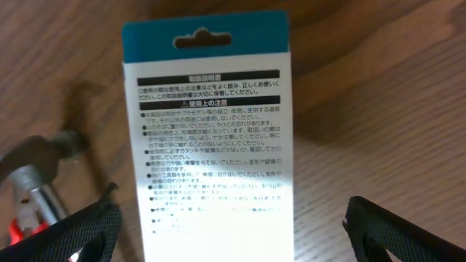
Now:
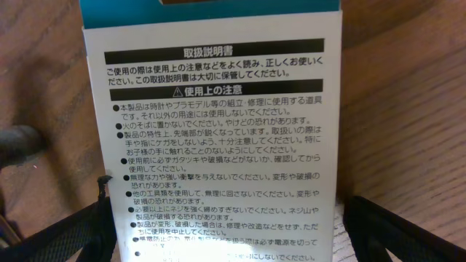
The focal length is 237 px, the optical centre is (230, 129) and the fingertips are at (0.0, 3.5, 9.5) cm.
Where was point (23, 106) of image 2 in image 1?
[70, 116]
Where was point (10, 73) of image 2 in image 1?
[63, 92]
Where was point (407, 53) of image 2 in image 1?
[342, 78]
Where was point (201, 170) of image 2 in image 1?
[200, 158]
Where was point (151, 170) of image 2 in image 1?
[165, 158]
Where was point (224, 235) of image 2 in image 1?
[216, 206]
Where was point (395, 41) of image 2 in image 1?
[335, 70]
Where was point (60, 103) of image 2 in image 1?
[98, 114]
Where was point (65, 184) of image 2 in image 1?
[97, 175]
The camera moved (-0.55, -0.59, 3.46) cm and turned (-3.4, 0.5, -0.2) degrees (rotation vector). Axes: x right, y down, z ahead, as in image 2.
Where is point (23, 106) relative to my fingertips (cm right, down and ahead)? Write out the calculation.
Match in image 1: (70, 116)
Lens distortion: small
Corrected for the turn = (70, 116) rotated by (3.4, -0.5, 0.2) degrees = (66, 101)
Parallax in x = 66 - 23 = 43 px
Pixels from centre = 66 - 230 = -164 px
Depth = (focal length * move right - pixels from centre * move ahead) / parallax = (237 * (-0.55) - (-164) * 3.46) / 43 = (-130.35 - (-567.44)) / 43 = 437.09 / 43 = 10.2 cm
Right of the camera = (x - centre x) * depth / focal length = (23 - 230) * 10.2 / 237 = -8.9 cm
Down from the camera = (y - centre y) * depth / focal length = (106 - 129) * 10.2 / 237 = -1.0 cm
Offset = (right, down, depth) - fingertips = (-8.9, -1.0, 10.2) - (0.0, 3.5, 9.5) = (-8.9, -4.5, 0.7) cm
If I closed now, would that point be between the fingertips? no
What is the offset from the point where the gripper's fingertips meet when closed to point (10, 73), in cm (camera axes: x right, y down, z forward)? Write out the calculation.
Match in image 1: (63, 92)
Lens distortion: small
Corrected for the turn = (63, 92) rotated by (3.4, -0.5, 0.2) degrees = (58, 77)
Parallax in x = 58 - 10 = 48 px
Pixels from centre = 58 - 230 = -172 px
Depth = (focal length * move right - pixels from centre * move ahead) / parallax = (237 * (-0.55) - (-172) * 3.46) / 48 = (-130.35 - (-595.12)) / 48 = 464.77 / 48 = 9.7 cm
Right of the camera = (x - centre x) * depth / focal length = (10 - 230) * 9.7 / 237 = -9.0 cm
Down from the camera = (y - centre y) * depth / focal length = (73 - 129) * 9.7 / 237 = -2.3 cm
Offset = (right, down, depth) - fingertips = (-9.0, -2.3, 9.7) - (0.0, 3.5, 9.5) = (-9.0, -5.8, 0.2) cm
If I closed now, would that point be between the fingertips? no
